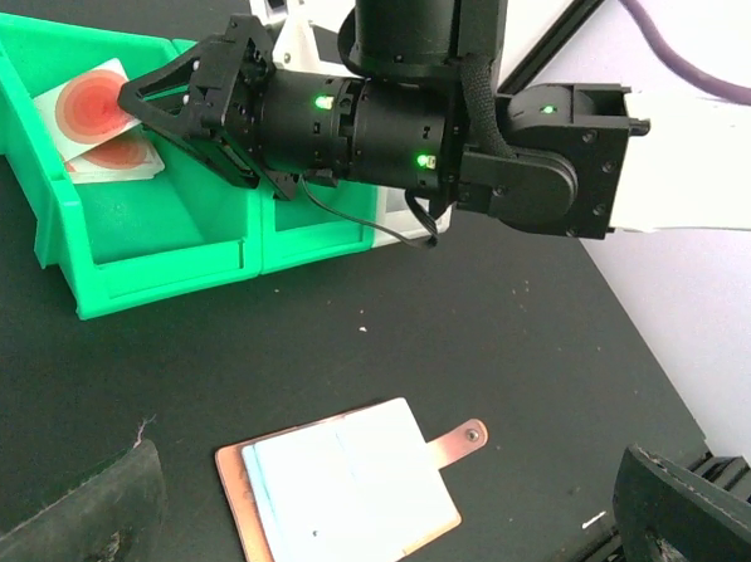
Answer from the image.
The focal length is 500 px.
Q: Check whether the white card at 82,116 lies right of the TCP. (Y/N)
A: N
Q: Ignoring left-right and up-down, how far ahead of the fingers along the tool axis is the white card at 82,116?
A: about 259 mm
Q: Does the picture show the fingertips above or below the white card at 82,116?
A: below
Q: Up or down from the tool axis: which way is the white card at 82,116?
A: up
